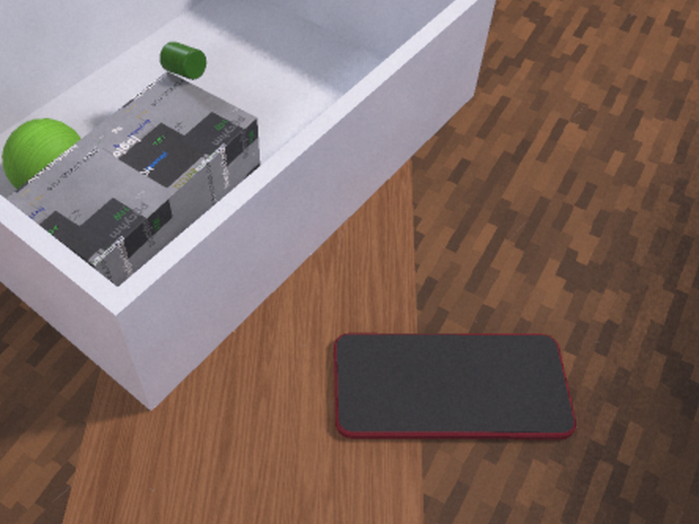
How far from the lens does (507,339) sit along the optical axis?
1.772 ft

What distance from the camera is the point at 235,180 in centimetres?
60.2

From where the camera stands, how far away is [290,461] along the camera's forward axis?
0.489 metres

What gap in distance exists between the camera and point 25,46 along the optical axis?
613 millimetres

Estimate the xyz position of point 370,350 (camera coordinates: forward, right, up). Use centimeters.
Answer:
(52.9, 1.4, -6.1)

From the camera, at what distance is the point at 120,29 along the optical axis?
0.689m

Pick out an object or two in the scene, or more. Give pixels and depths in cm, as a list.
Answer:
- phone (451,386): 51.7 cm
- box (142,175): 54.2 cm
- cylinder (183,60): 58.3 cm

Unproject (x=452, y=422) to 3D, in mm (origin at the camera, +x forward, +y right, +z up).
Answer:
(502, 66, -103)

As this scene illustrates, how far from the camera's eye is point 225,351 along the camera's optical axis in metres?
0.532

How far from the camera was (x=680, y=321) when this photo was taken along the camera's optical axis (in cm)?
56.6

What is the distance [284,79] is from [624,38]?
33.7cm

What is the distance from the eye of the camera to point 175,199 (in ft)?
1.770

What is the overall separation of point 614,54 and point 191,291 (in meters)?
0.498

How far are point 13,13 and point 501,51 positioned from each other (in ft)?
1.441

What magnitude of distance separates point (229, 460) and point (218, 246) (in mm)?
139
